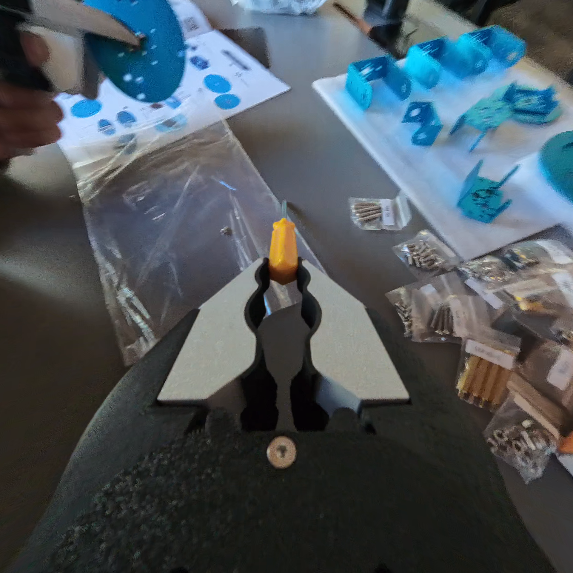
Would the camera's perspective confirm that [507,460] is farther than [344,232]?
No

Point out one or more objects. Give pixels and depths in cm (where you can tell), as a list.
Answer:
- small screw (226, 230): 23.0 cm
- clear plastic bag (161, 223)
- yellow screwdriver (283, 248): 13.2 cm
- white foam tray (418, 161): 26.4 cm

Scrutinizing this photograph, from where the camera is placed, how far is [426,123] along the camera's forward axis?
27.8 centimetres

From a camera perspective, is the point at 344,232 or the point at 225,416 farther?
the point at 344,232

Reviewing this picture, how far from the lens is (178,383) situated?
0.221 feet

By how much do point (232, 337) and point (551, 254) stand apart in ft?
0.894

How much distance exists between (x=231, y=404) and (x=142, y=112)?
39.3cm

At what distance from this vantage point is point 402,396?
0.064 metres

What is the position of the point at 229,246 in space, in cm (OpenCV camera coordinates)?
(-5.2, -3.7, 22.2)

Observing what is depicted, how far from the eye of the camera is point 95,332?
188 mm

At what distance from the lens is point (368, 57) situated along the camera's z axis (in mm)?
366

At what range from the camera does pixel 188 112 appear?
0.309 metres

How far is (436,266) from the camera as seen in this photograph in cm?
20.8

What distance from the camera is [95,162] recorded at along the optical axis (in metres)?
0.272

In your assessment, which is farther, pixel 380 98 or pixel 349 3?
pixel 349 3

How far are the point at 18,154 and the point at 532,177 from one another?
1.675 ft

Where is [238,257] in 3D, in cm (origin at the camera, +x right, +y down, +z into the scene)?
(-4.3, -2.7, 21.7)

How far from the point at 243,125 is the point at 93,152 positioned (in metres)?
0.178
